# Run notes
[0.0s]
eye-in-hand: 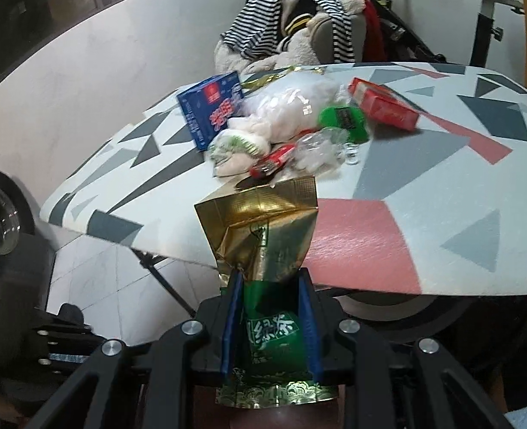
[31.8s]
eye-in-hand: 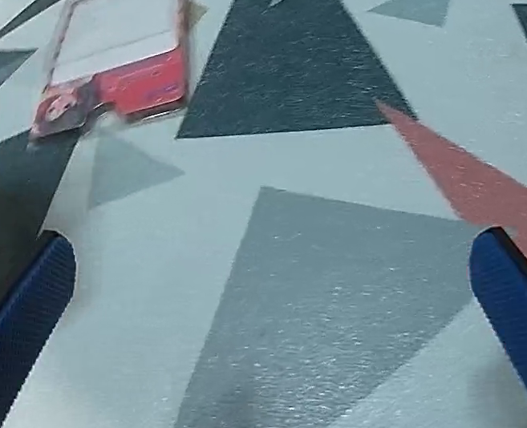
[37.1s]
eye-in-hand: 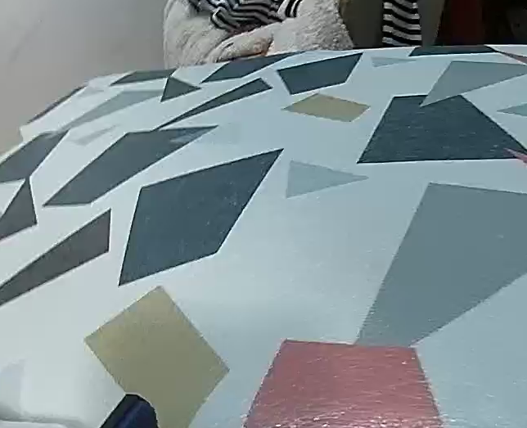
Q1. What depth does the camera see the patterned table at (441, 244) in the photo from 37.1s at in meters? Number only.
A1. 0.237

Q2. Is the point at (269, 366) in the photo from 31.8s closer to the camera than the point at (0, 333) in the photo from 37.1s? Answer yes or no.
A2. Yes

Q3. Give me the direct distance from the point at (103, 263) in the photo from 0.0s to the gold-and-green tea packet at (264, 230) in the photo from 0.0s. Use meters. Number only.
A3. 1.167

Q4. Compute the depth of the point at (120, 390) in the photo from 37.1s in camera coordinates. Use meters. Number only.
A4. 0.206

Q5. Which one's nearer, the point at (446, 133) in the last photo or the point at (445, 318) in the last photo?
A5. point at (445, 318) in the last photo

